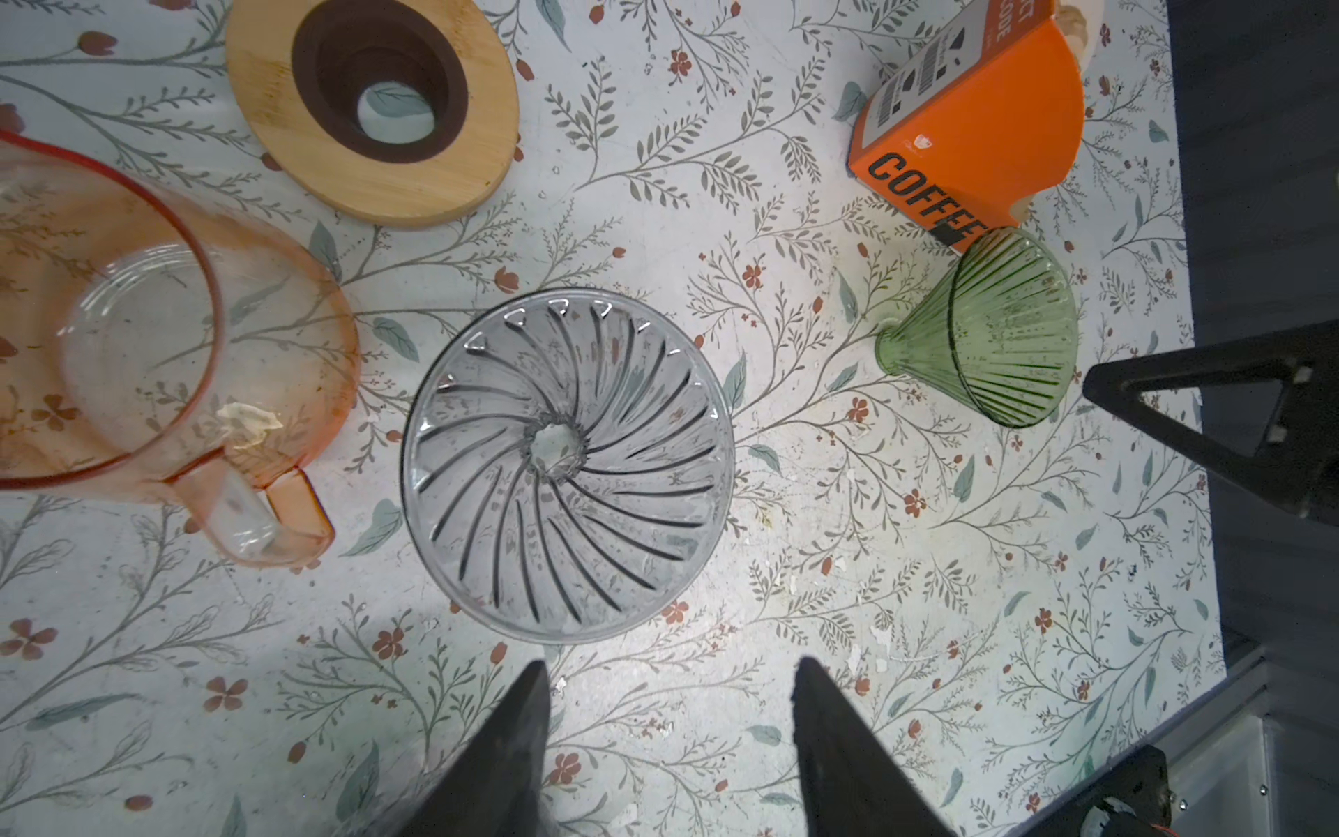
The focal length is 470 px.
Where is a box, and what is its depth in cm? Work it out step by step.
Location: (969, 132)
Edges: (919, 51), (1053, 185)
Size in the image = sqrt((1053 - 919)**2 + (185 - 51)**2) = 190 px
Physical size ~ 9.9 cm
Distance from the camera = focal length * physical size / size in the image = 470 * 9.9 / 190 = 24.5 cm
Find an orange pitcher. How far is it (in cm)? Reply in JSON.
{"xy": [178, 335], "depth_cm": 18.2}
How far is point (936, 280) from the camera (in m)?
0.327
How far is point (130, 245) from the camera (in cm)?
17.7
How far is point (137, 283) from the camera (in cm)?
17.8
